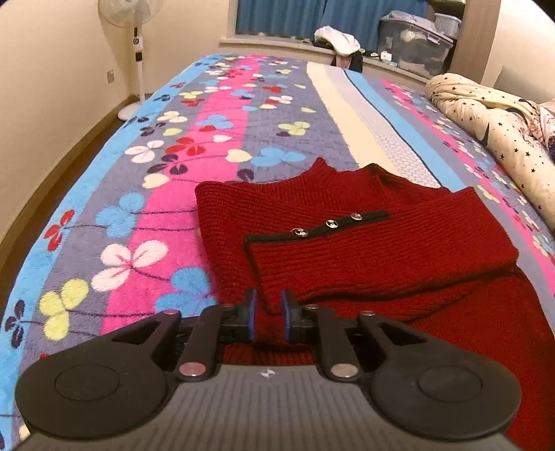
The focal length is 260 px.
Give a pixel on a white standing fan, and its distance along the optical axis in millimetres.

x=137, y=50, 1248 mm

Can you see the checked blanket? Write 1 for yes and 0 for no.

0

Point to the dark red knit sweater.

x=364, y=250

